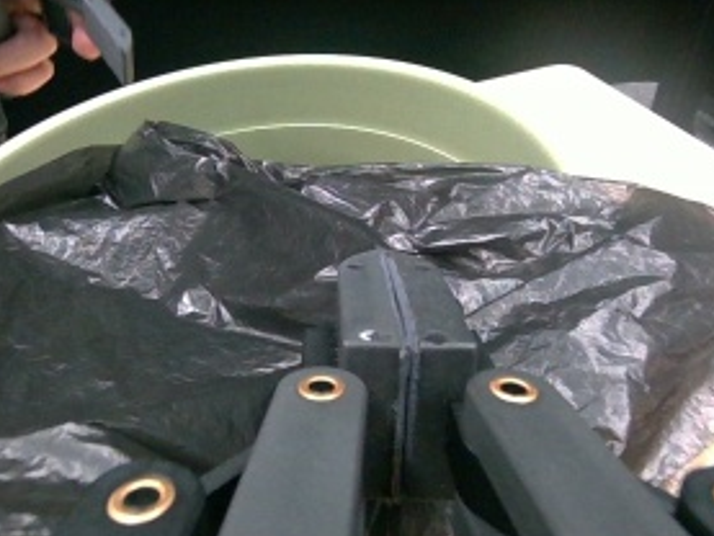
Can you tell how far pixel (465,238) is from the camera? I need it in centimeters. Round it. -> It's about 17 cm away.
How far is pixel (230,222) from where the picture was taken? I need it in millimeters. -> I'd say 177 mm.
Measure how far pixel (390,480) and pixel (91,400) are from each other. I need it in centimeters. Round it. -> Roughly 7 cm.
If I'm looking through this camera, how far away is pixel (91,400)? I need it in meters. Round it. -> Depth: 0.12 m.
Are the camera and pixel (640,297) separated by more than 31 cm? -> no
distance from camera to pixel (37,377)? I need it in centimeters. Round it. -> 13 cm or so.
